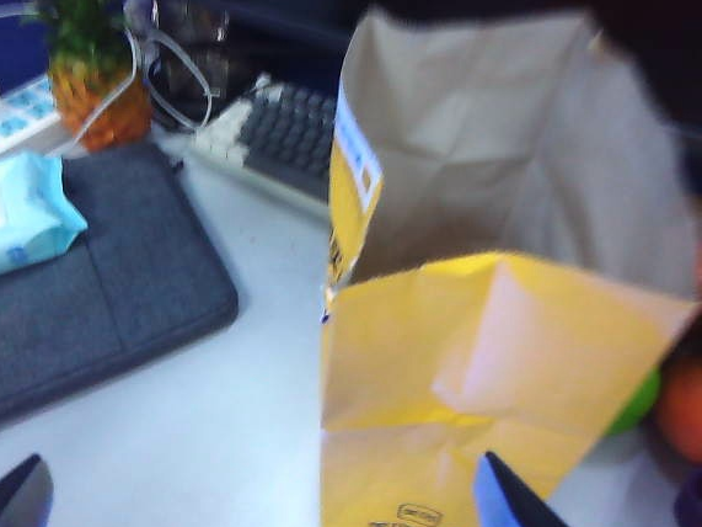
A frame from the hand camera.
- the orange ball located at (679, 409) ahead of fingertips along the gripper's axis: 20 cm.
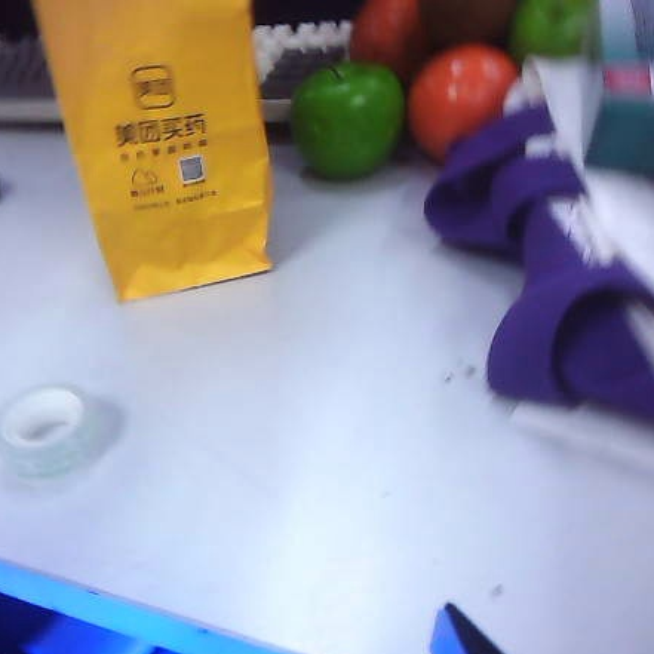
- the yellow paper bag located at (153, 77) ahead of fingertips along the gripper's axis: 28 cm.
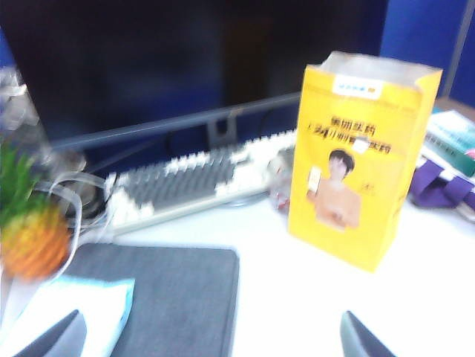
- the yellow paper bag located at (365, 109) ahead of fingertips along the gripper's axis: 33 cm.
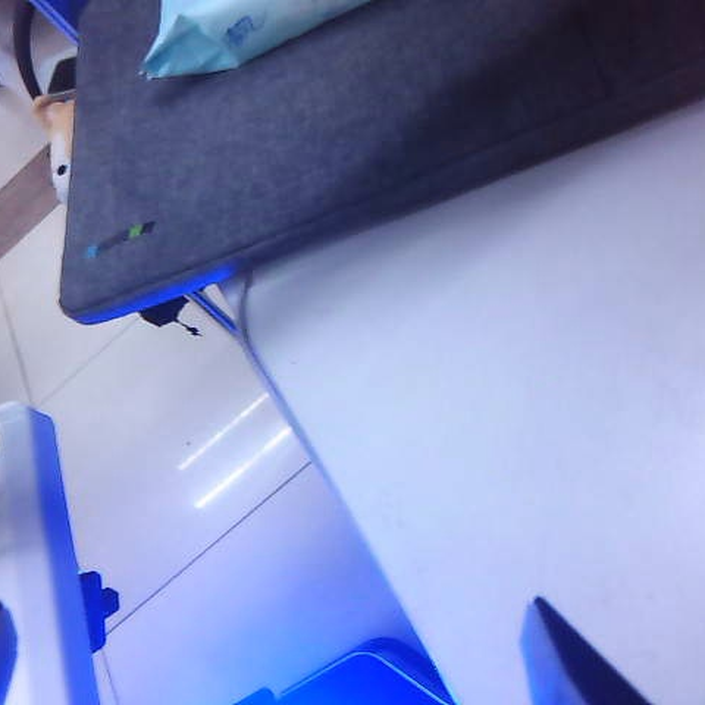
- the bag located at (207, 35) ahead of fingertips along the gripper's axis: 35 cm.
